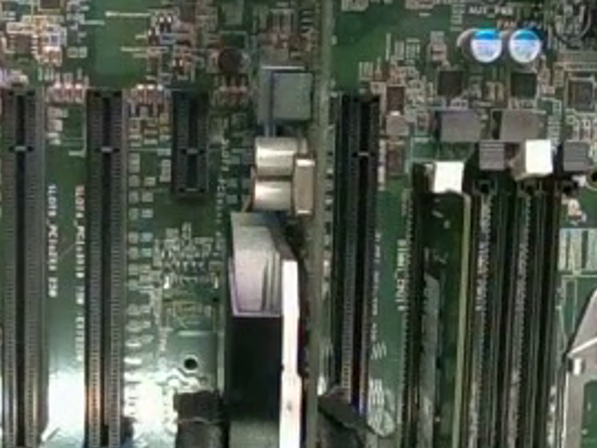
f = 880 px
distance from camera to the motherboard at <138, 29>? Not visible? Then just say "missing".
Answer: 20.9 centimetres.
